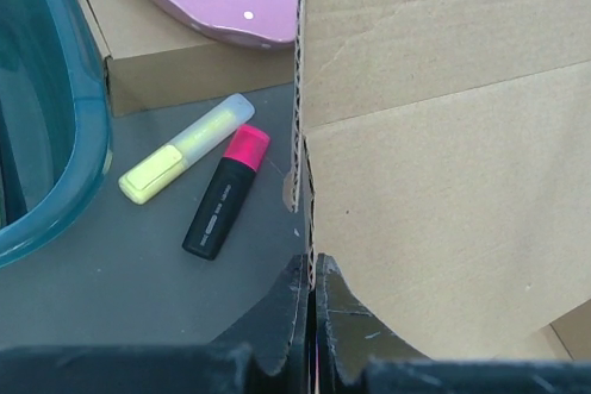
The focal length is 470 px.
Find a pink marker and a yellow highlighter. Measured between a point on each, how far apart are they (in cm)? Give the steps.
Pink marker: pixel (228, 189), depth ≈ 33.1 cm
Yellow highlighter: pixel (180, 152), depth ≈ 33.0 cm
Gap in the image plane ≈ 4.3 cm
Depth gap = 33.1 − 33.0 = 0.1 cm
Total distance = √(gap in the image plane² + depth gap²) = √(4.3² + 0.1²) = 4.3 cm
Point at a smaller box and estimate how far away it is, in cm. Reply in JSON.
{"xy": [162, 64], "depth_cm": 31.3}
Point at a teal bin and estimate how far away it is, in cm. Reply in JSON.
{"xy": [32, 39], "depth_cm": 31.6}
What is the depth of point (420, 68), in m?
0.17
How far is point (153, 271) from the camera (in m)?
0.31
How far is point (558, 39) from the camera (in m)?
0.21
